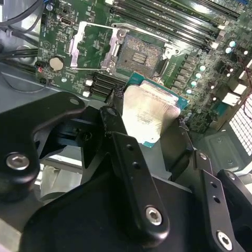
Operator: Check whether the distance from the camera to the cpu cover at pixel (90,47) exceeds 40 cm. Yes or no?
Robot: no
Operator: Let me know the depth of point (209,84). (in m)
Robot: 0.318 m or so.
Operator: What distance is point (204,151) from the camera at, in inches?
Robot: 12.3 in from the camera.
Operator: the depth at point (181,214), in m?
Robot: Approximately 0.076 m.
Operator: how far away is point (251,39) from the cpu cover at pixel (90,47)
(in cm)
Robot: I'd say 22.7 cm.
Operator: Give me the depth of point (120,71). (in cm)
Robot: 31.7 cm from the camera.
